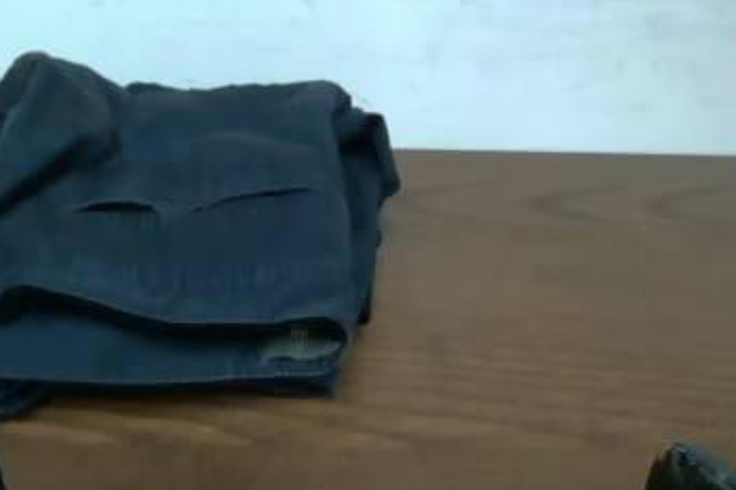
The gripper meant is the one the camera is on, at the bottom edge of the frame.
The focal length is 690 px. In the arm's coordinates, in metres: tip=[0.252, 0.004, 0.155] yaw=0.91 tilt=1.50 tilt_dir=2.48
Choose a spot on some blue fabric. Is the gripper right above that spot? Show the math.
Blue fabric: at (129, 239)
Spot straight below the gripper: below the picture
Error right in the picture ≈ -0.092 m
Error up in the picture ≈ 0.218 m
Picture right, in the arm's axes = (cos(yaw), sin(yaw)) = (cos(0.91), sin(0.91)) = (0.614, 0.790)
Picture up, in the arm's axes = (-sin(yaw), cos(yaw)) = (-0.790, 0.614)
Move = error right · picture right + error up · picture up = -0.092 · (0.614, 0.790) + 0.218 · (-0.790, 0.614) = (-0.229, 0.061) m
Target = tip + move = (0.252, 0.004) + (-0.229, 0.061) = (0.023, 0.065) m
Length of the move = √((-0.229)² + 0.061²) = 0.237 m
Lined up (within 0.02 m)? 0.237 ≥ 0.02, so no
